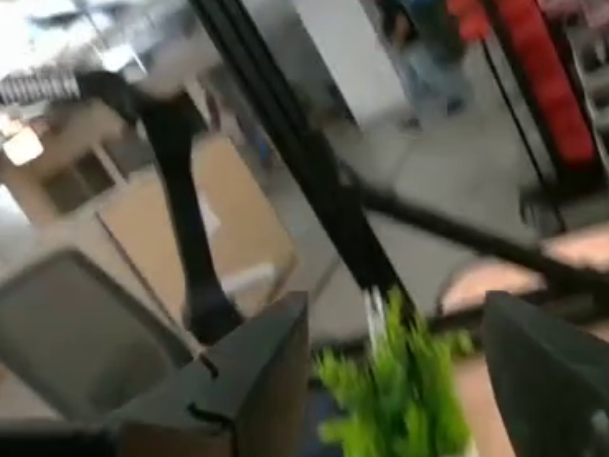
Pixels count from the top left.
[INFO] the spot at pixel (585,172) camera range: 2.27 metres.
[INFO] the spot at pixel (235,243) camera range: 3.26 metres.
[INFO] the spot at pixel (314,50) → the spot at pixel (147,22) length: 1.39 metres.
[INFO] distance from camera to the spot at pixel (164,337): 1.52 metres.
[INFO] the spot at pixel (563,154) distance from viewpoint: 2.31 metres.
[INFO] the spot at pixel (212,320) depth value: 0.69 metres.
